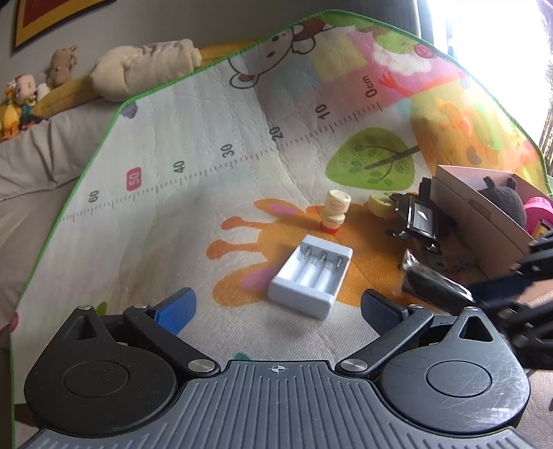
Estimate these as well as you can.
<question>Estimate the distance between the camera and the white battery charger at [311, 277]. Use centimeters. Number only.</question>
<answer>20.3</answer>
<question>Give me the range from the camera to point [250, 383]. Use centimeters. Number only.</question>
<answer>5.3</answer>
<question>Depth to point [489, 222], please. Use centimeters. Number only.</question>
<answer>19.8</answer>
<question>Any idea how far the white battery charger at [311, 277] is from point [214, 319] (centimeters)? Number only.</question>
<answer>8.2</answer>
